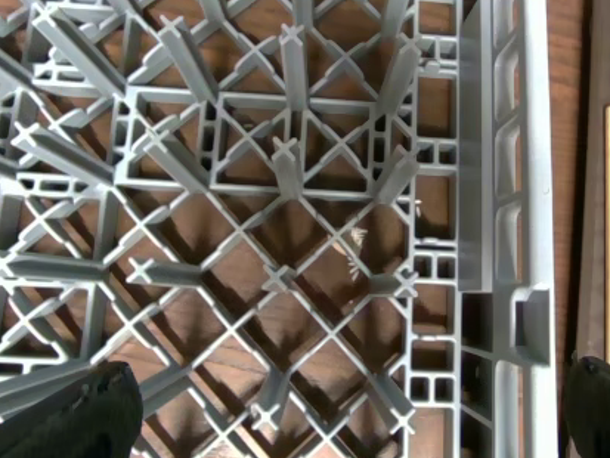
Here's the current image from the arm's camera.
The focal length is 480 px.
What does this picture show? It shows a close-up view from above of a grey rack with upright prongs and a crisscross lattice base, resting on a brown wood-look surface.
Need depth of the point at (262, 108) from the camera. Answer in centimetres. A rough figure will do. 29
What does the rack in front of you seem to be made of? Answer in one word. Plastic
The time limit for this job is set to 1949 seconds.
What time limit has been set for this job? The time limit for this job is 1949 seconds.
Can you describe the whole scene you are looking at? A grey rack with a lattice base and rows of upright prongs fills most of your view, with a slotted side wall running along the right. A brown wood-look surface shows through the gaps. Dark shapes, likely parts of your gripper, poke in at the lower left and lower right corners.
